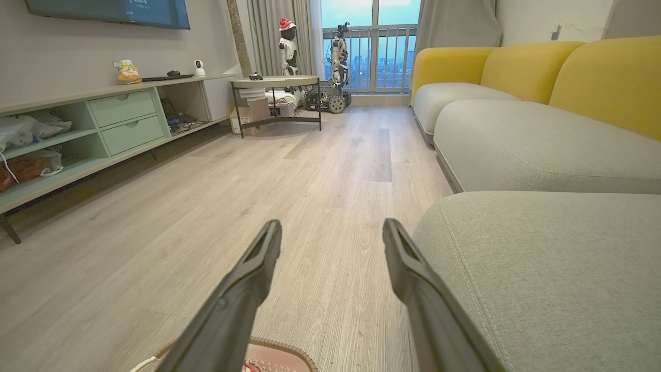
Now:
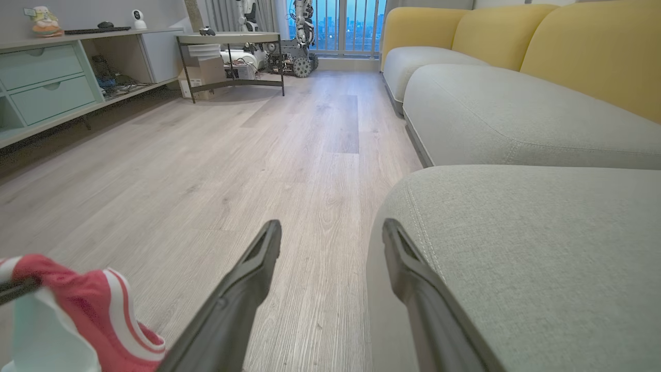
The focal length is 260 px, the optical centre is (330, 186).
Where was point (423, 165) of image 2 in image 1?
[454, 192]
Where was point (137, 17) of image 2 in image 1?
[198, 66]
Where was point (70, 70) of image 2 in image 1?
[146, 110]
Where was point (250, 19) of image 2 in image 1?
[291, 64]
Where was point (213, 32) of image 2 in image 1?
[260, 77]
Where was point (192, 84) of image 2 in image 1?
[241, 122]
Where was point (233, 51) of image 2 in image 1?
[276, 92]
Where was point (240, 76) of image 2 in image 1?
[282, 114]
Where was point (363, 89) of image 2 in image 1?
[394, 123]
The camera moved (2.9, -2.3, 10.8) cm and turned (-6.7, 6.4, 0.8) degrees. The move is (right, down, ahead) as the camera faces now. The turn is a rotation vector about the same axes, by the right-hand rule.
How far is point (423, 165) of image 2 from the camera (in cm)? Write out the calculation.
Match in image 1: (454, 192)
Lens distortion: small
Corrected for the turn = (454, 192) rotated by (6.7, -6.4, -0.8) degrees = (420, 160)
Shift in y = 160 − 165 = -5 px, too small to triangulate
Depth by eye ≈ 117.7 cm
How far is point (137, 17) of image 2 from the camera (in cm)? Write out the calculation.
Match in image 1: (198, 66)
Lens distortion: small
Corrected for the turn = (198, 66) rotated by (6.7, -6.4, -0.8) degrees = (146, 19)
Shift in x = 146 − 137 = 9 px, too small to triangulate
Depth by eye ≈ 194.4 cm
